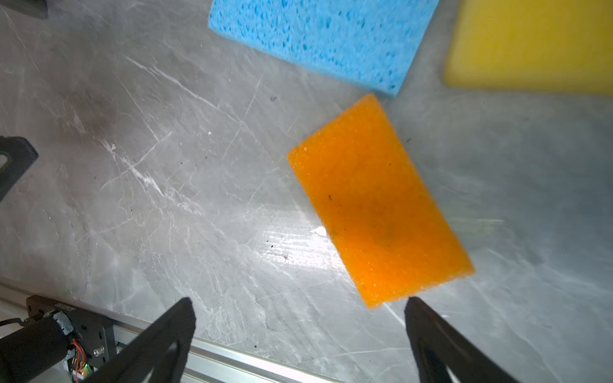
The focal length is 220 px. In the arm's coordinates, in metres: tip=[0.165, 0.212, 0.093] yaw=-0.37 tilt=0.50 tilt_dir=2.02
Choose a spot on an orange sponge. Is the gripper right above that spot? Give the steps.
Orange sponge: pixel (378, 202)
Going straight down, the gripper lands at: (335, 240)
Offset right in the picture ≈ 0.031 m
Offset up in the picture ≈ 0.034 m
Picture right, in the arm's axes = (cos(yaw), sin(yaw)) = (cos(-0.37), sin(-0.37)) = (0.932, -0.362)
Picture up, in the arm's axes = (-sin(yaw), cos(yaw)) = (0.362, 0.932)
Move = offset right × picture right + offset up × picture up = 0.031 × (0.932, -0.362) + 0.034 × (0.362, 0.932) = (0.041, 0.020) m
Target = tip + move = (0.165, 0.212) + (0.041, 0.020) = (0.206, 0.232) m
Length of the move = √(0.041² + 0.020²) = 0.046 m
Lined up (within 0.02 m)? 0.046 ≥ 0.02, so no
